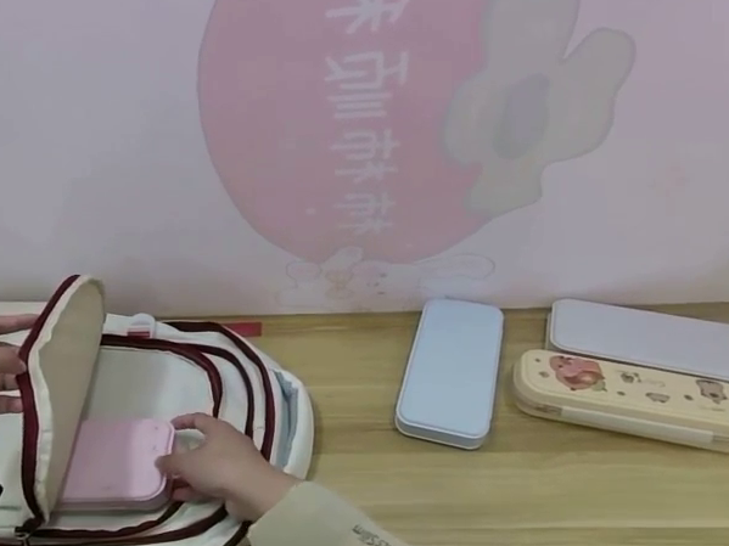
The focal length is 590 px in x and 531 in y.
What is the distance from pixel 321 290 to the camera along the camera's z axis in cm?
69.1

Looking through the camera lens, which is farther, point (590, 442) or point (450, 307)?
point (450, 307)

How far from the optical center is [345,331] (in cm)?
72.1

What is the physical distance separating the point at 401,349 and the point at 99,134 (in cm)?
41.4

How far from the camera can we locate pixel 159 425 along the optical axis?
52.8cm

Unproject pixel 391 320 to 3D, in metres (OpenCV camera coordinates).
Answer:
(0.032, 0.066, 0.742)

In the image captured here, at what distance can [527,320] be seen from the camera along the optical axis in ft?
2.401

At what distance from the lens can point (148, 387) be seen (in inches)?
23.00

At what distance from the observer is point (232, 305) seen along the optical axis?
2.287ft

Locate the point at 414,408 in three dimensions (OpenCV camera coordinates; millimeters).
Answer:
(49, 150, 590)

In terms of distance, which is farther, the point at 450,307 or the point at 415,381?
the point at 450,307

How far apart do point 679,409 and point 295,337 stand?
396 millimetres

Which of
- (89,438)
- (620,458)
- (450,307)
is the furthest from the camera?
(450,307)

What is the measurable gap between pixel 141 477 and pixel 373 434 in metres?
0.231

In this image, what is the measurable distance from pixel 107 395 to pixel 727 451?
1.972ft

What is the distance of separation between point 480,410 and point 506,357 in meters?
0.118

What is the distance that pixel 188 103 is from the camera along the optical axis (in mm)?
482

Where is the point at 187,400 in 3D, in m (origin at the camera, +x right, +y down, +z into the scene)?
(-0.180, 0.146, 0.580)

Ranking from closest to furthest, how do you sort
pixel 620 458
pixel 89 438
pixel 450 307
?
pixel 89 438 < pixel 620 458 < pixel 450 307

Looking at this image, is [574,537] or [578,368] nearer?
[574,537]

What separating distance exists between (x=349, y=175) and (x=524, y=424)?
1.067 ft

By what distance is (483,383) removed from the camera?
2.013 feet

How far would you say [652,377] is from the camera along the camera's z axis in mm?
623
